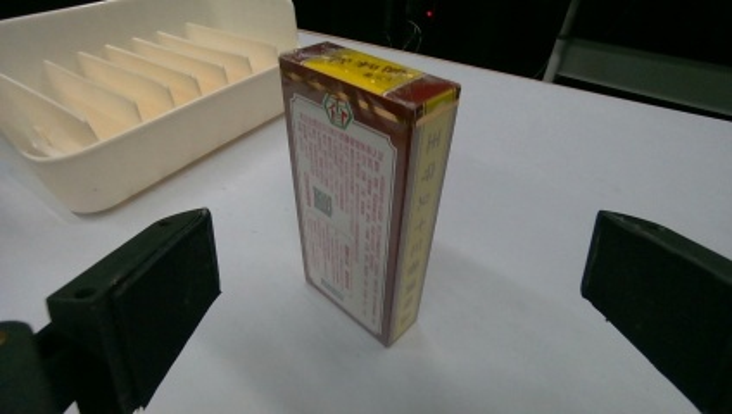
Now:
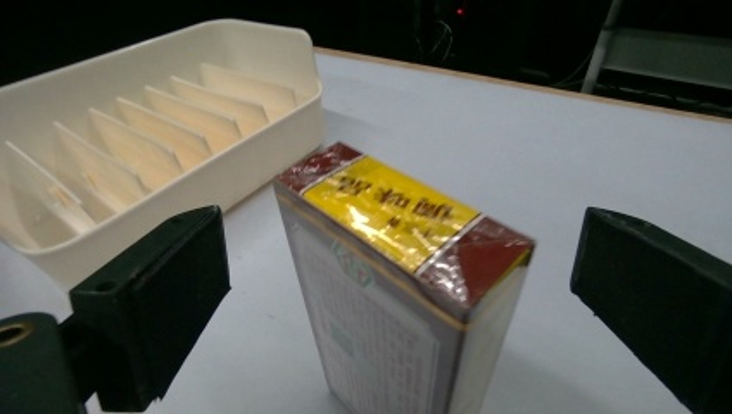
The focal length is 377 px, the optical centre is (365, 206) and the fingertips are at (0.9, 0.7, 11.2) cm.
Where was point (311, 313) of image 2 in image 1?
[298, 187]
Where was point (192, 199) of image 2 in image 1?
[183, 132]
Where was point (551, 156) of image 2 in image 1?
[500, 121]
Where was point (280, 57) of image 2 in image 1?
[264, 21]
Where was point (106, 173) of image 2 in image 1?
[103, 102]
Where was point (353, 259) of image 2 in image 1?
[338, 105]
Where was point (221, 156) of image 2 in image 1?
[211, 96]
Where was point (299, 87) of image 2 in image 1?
[281, 46]
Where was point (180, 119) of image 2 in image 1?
[171, 64]
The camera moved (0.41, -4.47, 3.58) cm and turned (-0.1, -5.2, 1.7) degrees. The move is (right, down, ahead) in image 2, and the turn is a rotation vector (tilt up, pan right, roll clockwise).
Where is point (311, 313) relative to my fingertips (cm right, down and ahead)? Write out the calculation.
Same point in image 1: (298, 187)
Lens distortion: small
Corrected for the turn = (298, 187) rotated by (0.1, 5.2, -1.7) degrees = (332, 188)
Shift in y = 188 − 313 = -125 px
Pixels from centre = 188 − 206 = -18 px
Depth = (focal length × move down − pixels from centre × move ahead) ÷ shift = (377 × (-4.47) − (-18) × 3.58) ÷ (-125) = (-1685.19 − (-64.44)) ÷ (-125) = -1620.75 ÷ (-125) = 13.0 cm
Right of the camera = (x − centre x) × depth ÷ focal length = (311 − 365) × 13.0 ÷ 377 = -1.9 cm
Down from the camera = (y − centre y) × depth ÷ focal length = (313 − 206) × 13.0 ÷ 377 = 3.7 cm
From the fingertips = (right, down, depth) − fingertips = (-1.9, 3.7, 13.0) − (0.9, 0.7, 11.2) = (-2.8, 3.0, 1.8) cm
Would closing now pinch that exact spot? no
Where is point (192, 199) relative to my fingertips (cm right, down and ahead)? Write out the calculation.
Same point in image 1: (183, 132)
Lens distortion: small
Corrected for the turn = (183, 132) rotated by (0.1, 5.2, -1.7) degrees = (221, 139)
Shift in y = 139 − 199 = -60 px
Pixels from centre = 139 − 206 = -67 px
Depth = (focal length × move down − pixels from centre × move ahead) ÷ shift = (377 × (-4.47) − (-67) × 3.58) ÷ (-60) = (-1685.19 − (-239.86)) ÷ (-60) = -1445.33 ÷ (-60) = 24.1 cm
Right of the camera = (x − centre x) × depth ÷ focal length = (192 − 365) × 24.1 ÷ 377 = -11.1 cm
Down from the camera = (y − centre y) × depth ÷ focal length = (199 − 206) × 24.1 ÷ 377 = -0.4 cm
From the fingertips = (right, down, depth) − fingertips = (-11.1, -0.4, 24.1) − (0.9, 0.7, 11.2) = (-12.0, -1.1, 12.9) cm
Would closing now pinch that exact spot? no
